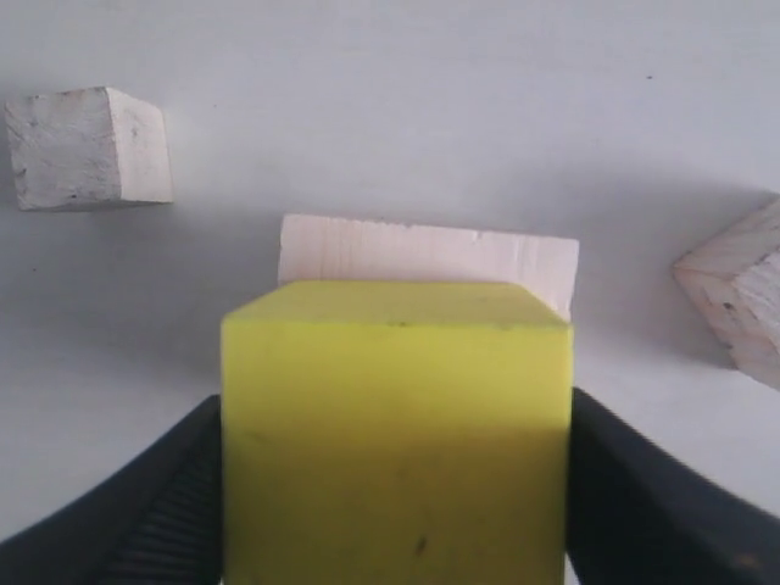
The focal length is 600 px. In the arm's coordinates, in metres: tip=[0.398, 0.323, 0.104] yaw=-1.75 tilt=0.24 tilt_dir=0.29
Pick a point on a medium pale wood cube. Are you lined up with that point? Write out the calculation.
Medium pale wood cube: pixel (323, 249)
Spot straight below the gripper: (395, 438)
Offset right in the image ~ -0.023 m
Offset up in the image ~ 0.032 m
Image right, in the arm's axes = (cos(yaw), sin(yaw)) = (cos(-1.75), sin(-1.75)) = (-0.178, -0.984)
Image up, in the arm's axes = (-sin(yaw), cos(yaw)) = (0.984, -0.178)
Move = offset right * image right + offset up * image up = -0.023 * (-0.178, -0.984) + 0.032 * (0.984, -0.178) = (0.036, 0.017) m
New position = tip + move = (0.398, 0.323) + (0.036, 0.017) = (0.434, 0.340) m
Length of the move = sqrt(0.036**2 + 0.017**2) = 0.040 m
Lined up (within 0.02 m)? 0.040 >= 0.02, so no
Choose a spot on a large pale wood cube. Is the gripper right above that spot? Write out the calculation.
Large pale wood cube: pixel (88, 146)
Spot straight below the gripper: (395, 438)
Offset right in the image ~ -0.113 m
Offset up in the image ~ 0.060 m
Image right, in the arm's axes = (cos(yaw), sin(yaw)) = (cos(-1.75), sin(-1.75)) = (-0.178, -0.984)
Image up, in the arm's axes = (-sin(yaw), cos(yaw)) = (0.984, -0.178)
Move = offset right * image right + offset up * image up = -0.113 * (-0.178, -0.984) + 0.060 * (0.984, -0.178) = (0.079, 0.101) m
New position = tip + move = (0.398, 0.323) + (0.079, 0.101) = (0.477, 0.424) m
Length of the move = sqrt(0.079**2 + 0.101**2) = 0.128 m
Lined up (within 0.02 m)? 0.128 >= 0.02, so no
